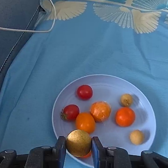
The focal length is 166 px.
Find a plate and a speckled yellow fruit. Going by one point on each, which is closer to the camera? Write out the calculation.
Plate: pixel (149, 111), depth ≈ 31.0 cm
Speckled yellow fruit: pixel (79, 146), depth ≈ 13.1 cm
Depths: 13.1 < 31.0
Closer: speckled yellow fruit
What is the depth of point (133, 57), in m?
0.421
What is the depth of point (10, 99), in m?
0.331
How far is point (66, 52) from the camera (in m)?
0.414
